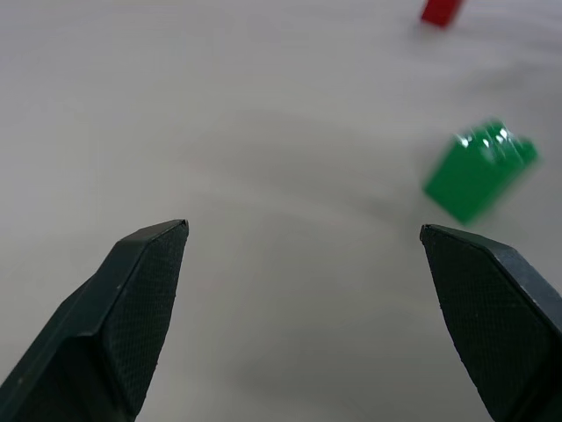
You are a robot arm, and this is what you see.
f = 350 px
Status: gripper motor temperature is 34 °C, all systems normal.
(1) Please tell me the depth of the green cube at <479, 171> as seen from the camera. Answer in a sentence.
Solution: The green cube at <479, 171> sits about 0.170 m away.
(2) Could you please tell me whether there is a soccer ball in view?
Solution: No, there is no soccer ball in view.
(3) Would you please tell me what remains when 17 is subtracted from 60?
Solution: Subtracting 17 from 60 leaves 43.
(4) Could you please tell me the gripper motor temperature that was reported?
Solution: The reported gripper motor temperature is 34 °C.
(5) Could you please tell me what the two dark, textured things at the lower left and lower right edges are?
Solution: Gripper fingers
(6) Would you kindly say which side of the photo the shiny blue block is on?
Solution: The right, but it's green, not blue.
